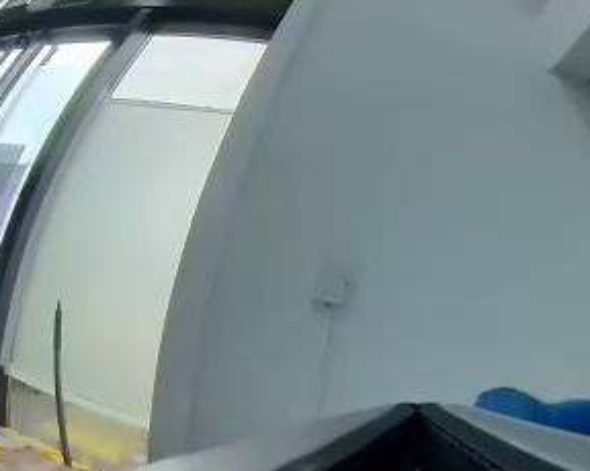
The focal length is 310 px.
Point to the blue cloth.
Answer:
(556,414)

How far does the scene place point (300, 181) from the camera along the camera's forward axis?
31.85 inches

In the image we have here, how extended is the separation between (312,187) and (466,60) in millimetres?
774

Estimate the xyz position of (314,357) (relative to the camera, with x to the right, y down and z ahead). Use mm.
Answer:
(33, 269, 669)

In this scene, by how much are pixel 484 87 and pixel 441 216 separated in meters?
0.565

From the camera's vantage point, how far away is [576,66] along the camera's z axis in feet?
2.768

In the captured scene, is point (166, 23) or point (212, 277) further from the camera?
point (166, 23)

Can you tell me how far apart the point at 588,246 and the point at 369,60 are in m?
0.953

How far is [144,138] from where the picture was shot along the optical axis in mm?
1271

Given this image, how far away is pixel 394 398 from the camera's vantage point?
619mm

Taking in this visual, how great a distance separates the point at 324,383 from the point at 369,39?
108.0cm

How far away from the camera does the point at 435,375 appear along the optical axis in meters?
0.623

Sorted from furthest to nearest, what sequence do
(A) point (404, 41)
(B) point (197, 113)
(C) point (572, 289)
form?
1. (B) point (197, 113)
2. (A) point (404, 41)
3. (C) point (572, 289)

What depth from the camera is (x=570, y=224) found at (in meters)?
0.697

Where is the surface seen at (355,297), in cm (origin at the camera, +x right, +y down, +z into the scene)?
(13.5, 14.6, 70.3)

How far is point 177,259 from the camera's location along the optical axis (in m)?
1.076

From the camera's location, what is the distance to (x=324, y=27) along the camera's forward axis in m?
1.002

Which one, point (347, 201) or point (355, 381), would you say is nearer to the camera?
point (355, 381)
